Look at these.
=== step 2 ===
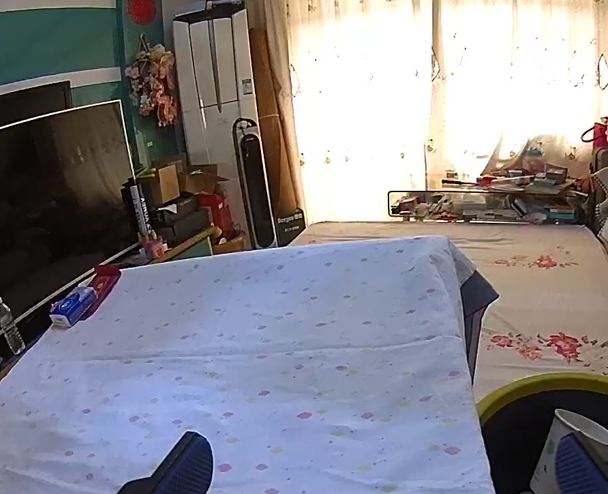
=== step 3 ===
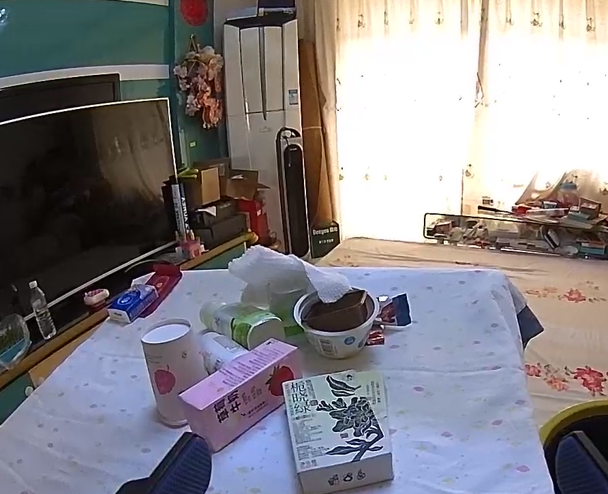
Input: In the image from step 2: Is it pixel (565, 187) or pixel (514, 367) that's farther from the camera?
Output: Pixel (565, 187)
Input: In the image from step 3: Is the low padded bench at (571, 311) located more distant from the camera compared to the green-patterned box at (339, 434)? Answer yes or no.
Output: Yes
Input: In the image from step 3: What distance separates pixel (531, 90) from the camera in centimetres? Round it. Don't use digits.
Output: Two hundred thirty-seven centimetres
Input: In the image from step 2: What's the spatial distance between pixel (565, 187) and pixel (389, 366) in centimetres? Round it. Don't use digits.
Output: Two hundred forty-two centimetres
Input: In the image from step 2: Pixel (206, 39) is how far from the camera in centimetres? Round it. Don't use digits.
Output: Two hundred fifty-three centimetres
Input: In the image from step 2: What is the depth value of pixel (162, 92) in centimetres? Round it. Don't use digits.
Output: Two hundred forty-seven centimetres
